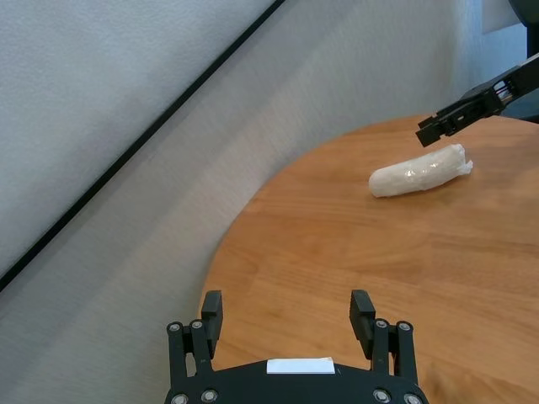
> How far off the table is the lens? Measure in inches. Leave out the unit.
16.0
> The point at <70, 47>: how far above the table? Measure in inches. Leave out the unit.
15.0
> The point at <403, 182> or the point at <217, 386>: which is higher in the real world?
point at <217, 386>
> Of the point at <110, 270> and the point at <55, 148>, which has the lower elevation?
point at <110, 270>
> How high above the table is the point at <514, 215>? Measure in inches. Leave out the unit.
0.0
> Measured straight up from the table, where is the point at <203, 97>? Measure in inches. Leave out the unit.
8.4
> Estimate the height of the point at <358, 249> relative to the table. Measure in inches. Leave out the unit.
0.0
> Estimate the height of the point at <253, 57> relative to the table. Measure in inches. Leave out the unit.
7.8
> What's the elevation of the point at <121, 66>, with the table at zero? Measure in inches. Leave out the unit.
13.0
